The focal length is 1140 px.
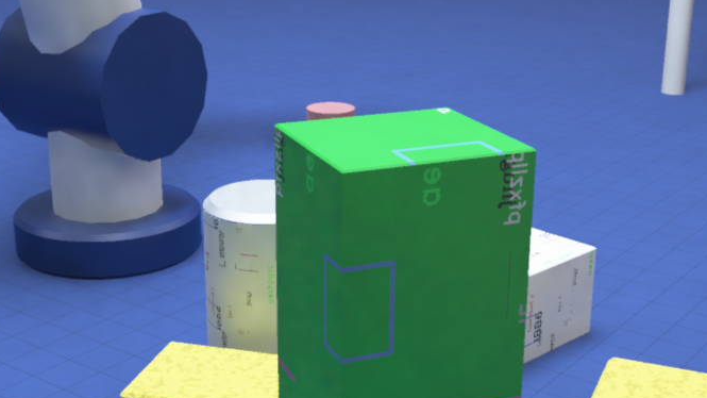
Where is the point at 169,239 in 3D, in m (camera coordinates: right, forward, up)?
(-0.136, 0.846, -0.030)

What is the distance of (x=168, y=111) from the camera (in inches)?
32.97

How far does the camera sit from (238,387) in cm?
59.8

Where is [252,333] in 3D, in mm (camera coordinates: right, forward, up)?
(-58, 655, -77)

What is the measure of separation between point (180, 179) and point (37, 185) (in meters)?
0.129

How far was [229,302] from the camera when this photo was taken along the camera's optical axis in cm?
65.5

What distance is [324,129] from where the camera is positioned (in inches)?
16.64

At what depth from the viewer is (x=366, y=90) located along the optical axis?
1436mm

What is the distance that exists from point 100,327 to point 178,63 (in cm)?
20.5

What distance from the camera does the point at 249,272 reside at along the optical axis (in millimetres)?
643

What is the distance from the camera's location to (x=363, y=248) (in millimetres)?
384

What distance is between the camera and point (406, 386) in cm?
40.7

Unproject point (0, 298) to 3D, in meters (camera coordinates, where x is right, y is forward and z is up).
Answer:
(-0.246, 0.799, -0.069)

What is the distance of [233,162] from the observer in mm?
1127

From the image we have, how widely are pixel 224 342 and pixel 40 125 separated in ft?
0.890

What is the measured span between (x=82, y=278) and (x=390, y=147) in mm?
486

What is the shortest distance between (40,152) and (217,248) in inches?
22.12
